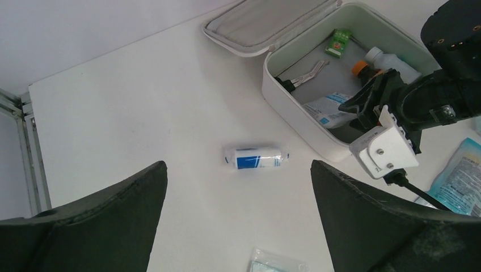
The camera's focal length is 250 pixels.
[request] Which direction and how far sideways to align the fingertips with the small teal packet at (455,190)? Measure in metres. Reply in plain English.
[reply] About 0.35 metres to the right, I think.
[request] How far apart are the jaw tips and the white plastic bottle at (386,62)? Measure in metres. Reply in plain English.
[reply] Close to 0.44 metres.
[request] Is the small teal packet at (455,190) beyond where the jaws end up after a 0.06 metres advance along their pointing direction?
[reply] Yes
